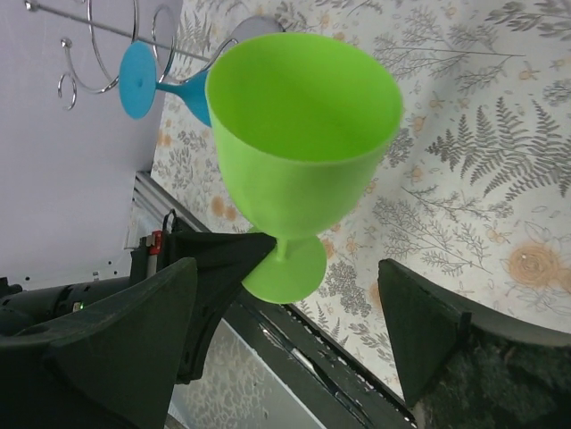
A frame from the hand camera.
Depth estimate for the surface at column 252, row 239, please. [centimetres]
The camera is 28.0 cm from the surface at column 252, row 239.
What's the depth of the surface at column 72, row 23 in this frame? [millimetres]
Approximately 639 mm.
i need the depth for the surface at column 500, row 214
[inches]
The surface at column 500, row 214 sits about 14.3 in away.
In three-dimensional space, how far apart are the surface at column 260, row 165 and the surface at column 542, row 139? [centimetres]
Best guess: 33.2 cm.
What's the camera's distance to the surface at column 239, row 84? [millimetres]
It's about 166 mm away.
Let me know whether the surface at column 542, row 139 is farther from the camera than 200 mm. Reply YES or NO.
YES
